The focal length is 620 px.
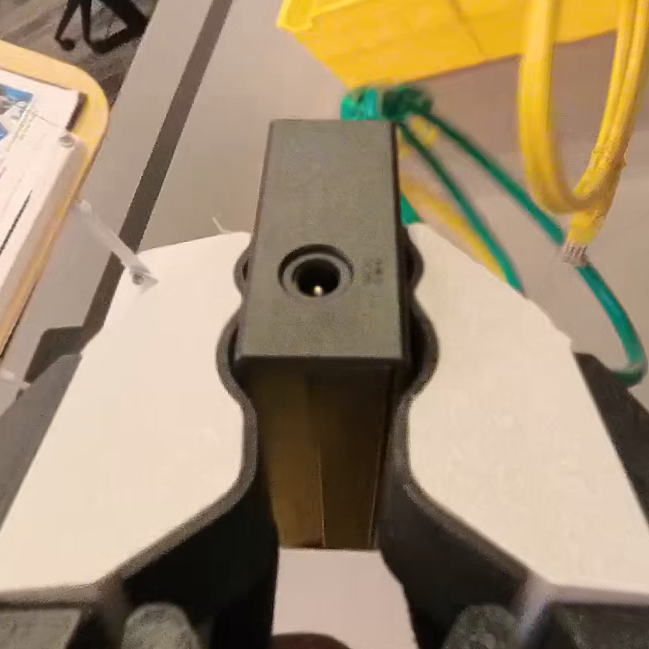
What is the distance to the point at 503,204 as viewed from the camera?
1.416 feet

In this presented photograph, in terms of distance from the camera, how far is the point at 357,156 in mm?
108

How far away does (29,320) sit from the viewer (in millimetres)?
745

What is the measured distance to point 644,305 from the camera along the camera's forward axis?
1.155ft

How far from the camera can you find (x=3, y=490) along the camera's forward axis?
0.07 m

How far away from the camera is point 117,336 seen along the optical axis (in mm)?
96

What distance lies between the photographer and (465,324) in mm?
98
